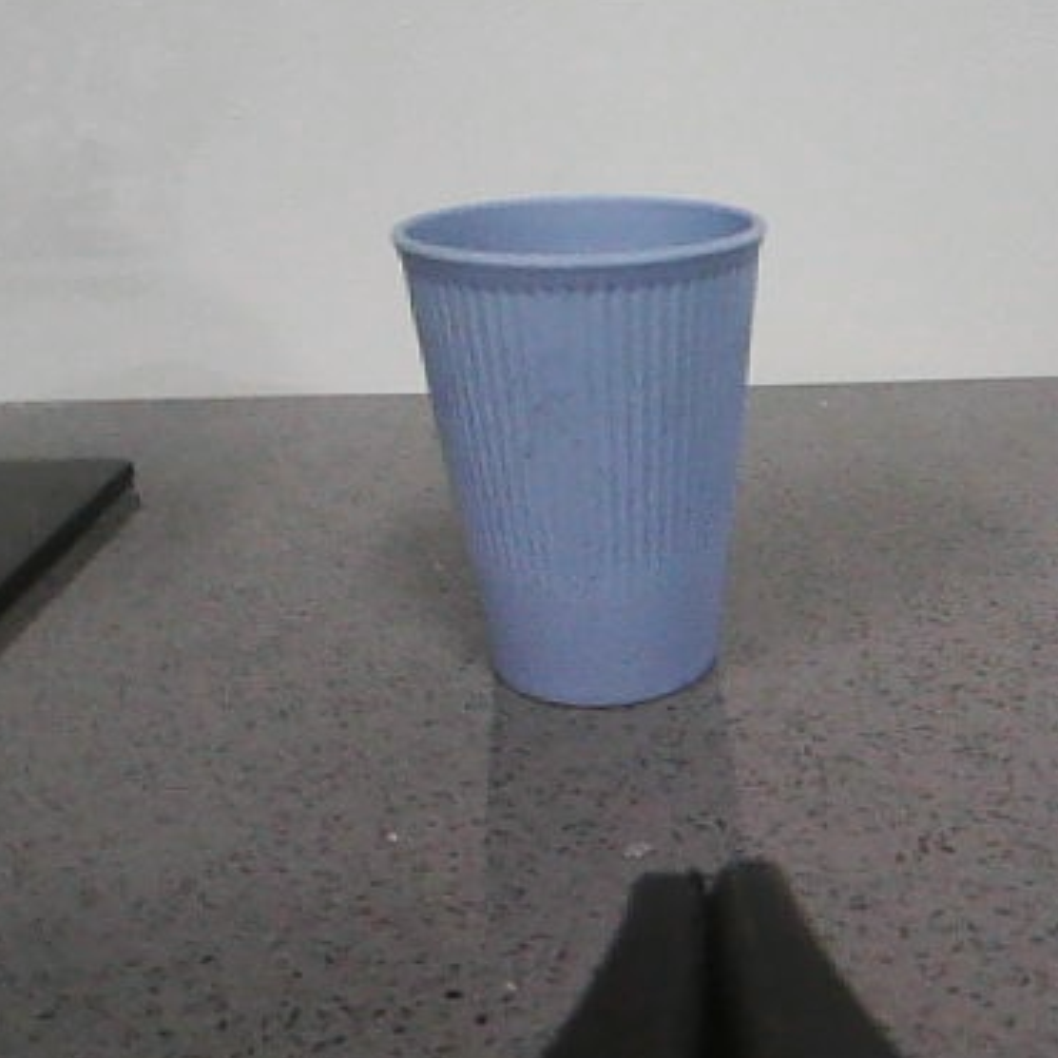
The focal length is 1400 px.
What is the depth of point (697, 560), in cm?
32.1
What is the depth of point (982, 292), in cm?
57.7
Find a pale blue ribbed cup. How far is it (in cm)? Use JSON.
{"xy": [583, 320], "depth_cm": 28.0}
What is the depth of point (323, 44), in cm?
52.6
